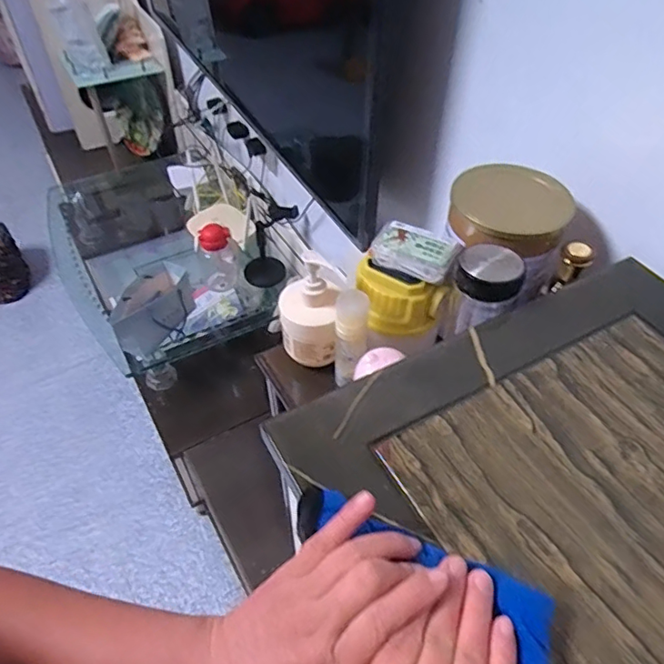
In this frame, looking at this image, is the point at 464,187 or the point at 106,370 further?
the point at 106,370

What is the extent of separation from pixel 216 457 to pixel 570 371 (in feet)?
3.285

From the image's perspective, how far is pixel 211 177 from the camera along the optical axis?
1.663m

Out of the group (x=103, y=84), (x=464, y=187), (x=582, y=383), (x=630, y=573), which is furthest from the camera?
(x=103, y=84)

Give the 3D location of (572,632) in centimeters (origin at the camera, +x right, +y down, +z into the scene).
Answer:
(15.0, 18.8, 33.1)

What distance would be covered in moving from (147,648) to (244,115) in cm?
143.2

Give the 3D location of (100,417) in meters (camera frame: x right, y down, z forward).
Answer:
(-0.744, 0.276, 1.780)

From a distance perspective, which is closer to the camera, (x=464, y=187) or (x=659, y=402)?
(x=659, y=402)

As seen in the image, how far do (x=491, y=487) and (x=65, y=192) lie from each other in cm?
186.4

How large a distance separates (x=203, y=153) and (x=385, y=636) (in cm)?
176.0

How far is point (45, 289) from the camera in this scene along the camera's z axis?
2076 mm

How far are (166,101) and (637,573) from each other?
1.975m

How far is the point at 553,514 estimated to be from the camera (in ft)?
1.262

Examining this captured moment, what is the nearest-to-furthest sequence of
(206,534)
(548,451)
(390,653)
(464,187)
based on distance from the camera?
(390,653)
(548,451)
(464,187)
(206,534)

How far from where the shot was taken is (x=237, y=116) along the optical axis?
1.496 metres

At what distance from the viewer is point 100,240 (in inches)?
75.20

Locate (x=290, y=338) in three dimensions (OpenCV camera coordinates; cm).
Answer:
(-4.7, 0.8, 62.8)

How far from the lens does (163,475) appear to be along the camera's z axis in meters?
1.628

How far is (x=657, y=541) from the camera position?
372mm

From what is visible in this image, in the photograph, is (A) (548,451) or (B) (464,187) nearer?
(A) (548,451)

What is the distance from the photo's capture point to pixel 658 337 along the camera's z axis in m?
0.498

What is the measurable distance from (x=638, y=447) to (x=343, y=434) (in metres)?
0.232

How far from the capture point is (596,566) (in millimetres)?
359
